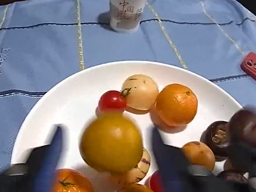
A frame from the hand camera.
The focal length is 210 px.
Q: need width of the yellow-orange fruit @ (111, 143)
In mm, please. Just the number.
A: 31
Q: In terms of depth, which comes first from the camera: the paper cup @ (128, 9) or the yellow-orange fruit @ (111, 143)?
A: yellow-orange fruit
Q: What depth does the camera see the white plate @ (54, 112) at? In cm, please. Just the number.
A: 20.7
